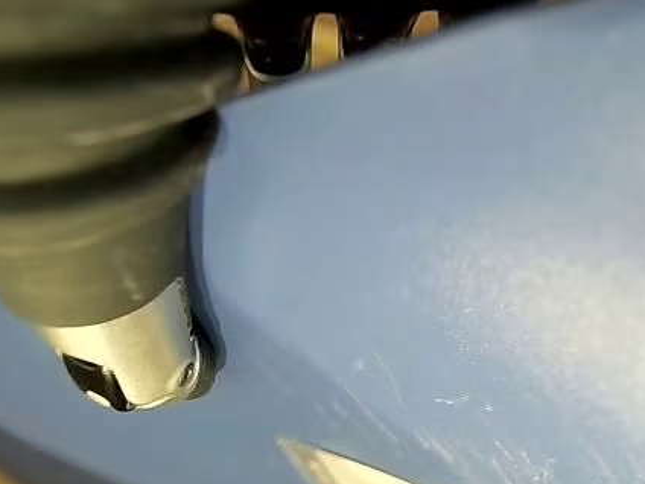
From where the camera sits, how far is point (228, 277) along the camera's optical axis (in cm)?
9.4

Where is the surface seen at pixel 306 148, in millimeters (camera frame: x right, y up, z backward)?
(-3, 15, -76)

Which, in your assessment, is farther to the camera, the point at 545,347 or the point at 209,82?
the point at 545,347

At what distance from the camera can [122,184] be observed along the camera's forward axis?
64 mm

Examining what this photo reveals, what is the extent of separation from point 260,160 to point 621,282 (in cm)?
5.5

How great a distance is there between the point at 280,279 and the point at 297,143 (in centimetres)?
2.7

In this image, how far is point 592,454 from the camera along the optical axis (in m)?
0.089

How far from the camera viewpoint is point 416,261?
0.263ft

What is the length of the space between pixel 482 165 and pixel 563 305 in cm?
2.5

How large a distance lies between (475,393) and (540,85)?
0.053 metres

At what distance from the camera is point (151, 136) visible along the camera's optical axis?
6.6 centimetres

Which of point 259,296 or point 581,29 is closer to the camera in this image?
point 581,29

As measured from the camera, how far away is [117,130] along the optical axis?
5.5 cm

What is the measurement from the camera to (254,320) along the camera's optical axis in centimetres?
10.1

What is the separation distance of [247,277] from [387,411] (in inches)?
1.58

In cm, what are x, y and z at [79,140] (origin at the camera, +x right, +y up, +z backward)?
(-2.8, 1.2, -5.3)

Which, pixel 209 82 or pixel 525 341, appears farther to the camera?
pixel 525 341

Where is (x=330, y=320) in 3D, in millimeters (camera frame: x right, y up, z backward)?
(1, -15, -92)

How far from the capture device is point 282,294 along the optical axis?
92mm

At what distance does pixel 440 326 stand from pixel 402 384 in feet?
0.055

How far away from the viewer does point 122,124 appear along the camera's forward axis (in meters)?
0.054
